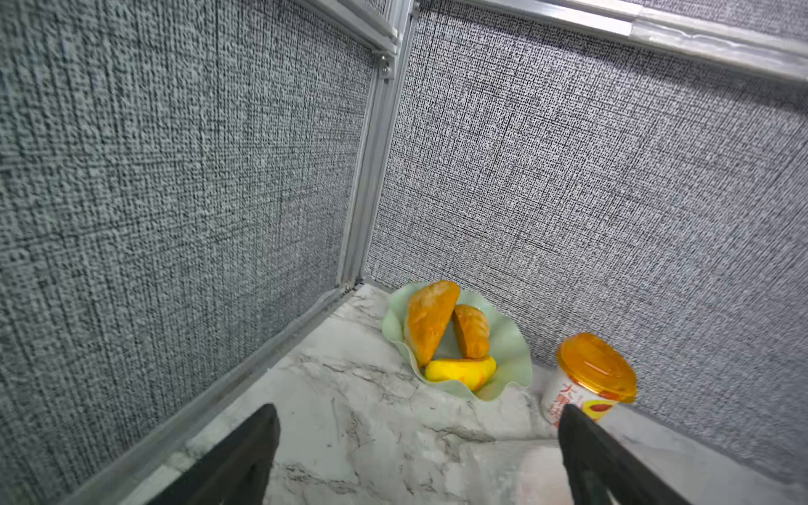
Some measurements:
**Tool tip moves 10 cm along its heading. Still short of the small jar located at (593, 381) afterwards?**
Yes

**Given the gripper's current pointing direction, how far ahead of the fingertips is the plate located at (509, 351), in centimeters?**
26.7 cm

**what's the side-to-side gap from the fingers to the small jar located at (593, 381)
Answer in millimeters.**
233 mm to the right

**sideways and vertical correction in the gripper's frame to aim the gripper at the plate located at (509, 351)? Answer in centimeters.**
15.5 cm to the right, 23.6 cm down

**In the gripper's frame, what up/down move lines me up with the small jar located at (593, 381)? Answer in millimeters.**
208 mm down

